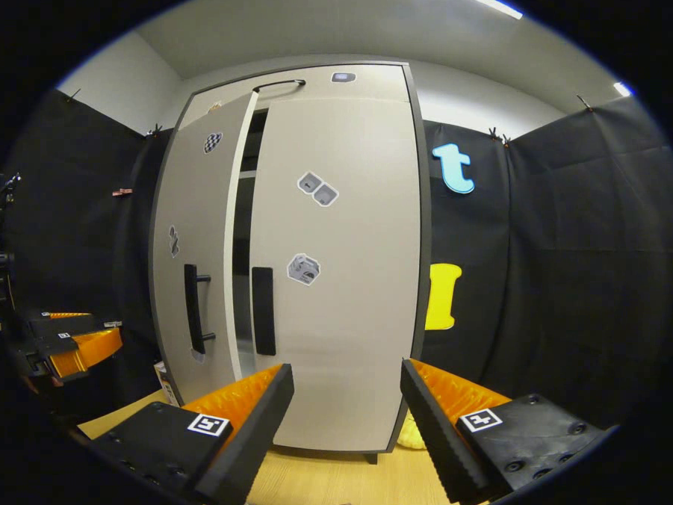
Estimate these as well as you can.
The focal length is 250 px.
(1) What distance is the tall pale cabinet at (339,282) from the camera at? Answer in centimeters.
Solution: Roughly 33.3 centimeters.
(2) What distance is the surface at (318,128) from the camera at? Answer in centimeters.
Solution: Roughly 35.0 centimeters.
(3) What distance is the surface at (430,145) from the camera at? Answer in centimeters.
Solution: Roughly 92.6 centimeters.
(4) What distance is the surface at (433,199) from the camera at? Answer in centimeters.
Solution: Roughly 90.3 centimeters.
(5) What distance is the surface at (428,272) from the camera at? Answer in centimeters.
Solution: Roughly 32.3 centimeters.
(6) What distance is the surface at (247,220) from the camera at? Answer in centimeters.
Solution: Roughly 35.3 centimeters.
